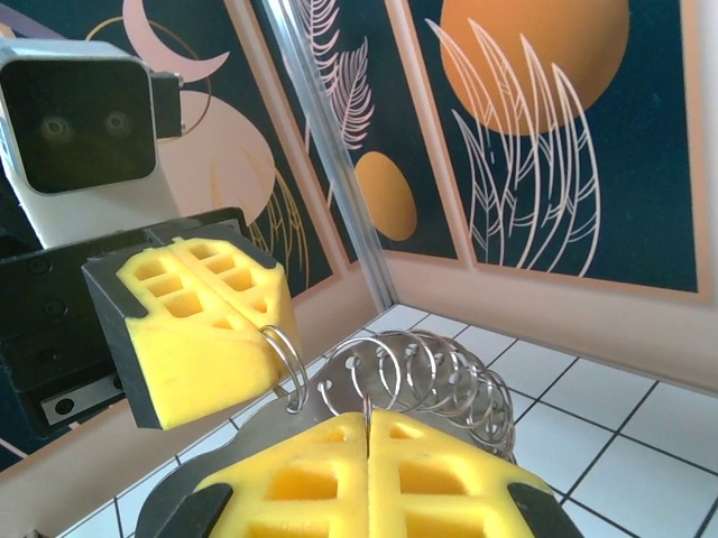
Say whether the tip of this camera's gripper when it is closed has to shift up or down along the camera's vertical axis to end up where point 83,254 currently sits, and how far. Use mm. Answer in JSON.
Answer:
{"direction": "up", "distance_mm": 41}

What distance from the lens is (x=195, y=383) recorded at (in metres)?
0.119

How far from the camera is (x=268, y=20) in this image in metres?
0.774

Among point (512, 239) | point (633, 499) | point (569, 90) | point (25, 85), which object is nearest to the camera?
point (25, 85)

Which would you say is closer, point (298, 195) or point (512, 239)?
point (512, 239)

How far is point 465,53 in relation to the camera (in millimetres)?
554

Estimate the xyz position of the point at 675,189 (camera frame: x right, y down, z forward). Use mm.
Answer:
(319, -84, 441)

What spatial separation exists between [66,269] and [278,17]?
0.766m

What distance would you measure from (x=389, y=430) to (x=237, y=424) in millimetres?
734

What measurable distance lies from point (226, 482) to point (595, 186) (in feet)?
1.786

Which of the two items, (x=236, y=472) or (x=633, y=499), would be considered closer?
(x=236, y=472)

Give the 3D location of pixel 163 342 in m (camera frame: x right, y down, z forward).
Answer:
(-0.051, 0.018, 0.115)

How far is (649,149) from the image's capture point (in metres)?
0.443

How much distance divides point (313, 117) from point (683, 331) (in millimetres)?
670

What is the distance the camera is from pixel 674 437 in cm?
45.6

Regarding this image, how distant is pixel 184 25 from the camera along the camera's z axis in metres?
0.704

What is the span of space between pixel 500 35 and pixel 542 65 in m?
0.063

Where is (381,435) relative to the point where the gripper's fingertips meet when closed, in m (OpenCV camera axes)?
(0.002, -0.006, -0.015)

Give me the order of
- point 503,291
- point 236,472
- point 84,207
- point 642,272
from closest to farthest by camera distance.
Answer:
1. point 236,472
2. point 84,207
3. point 642,272
4. point 503,291

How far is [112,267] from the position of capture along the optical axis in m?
0.137

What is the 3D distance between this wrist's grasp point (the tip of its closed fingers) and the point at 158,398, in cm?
6.3

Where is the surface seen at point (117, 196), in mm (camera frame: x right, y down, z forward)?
(-89, -29, 163)

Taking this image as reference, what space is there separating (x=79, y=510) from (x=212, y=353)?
2.624 ft

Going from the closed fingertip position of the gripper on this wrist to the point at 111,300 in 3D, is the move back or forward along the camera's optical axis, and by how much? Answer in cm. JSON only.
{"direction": "forward", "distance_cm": 2.9}

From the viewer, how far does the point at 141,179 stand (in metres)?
0.167

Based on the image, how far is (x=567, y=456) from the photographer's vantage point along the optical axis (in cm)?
48.0

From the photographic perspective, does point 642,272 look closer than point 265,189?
Yes
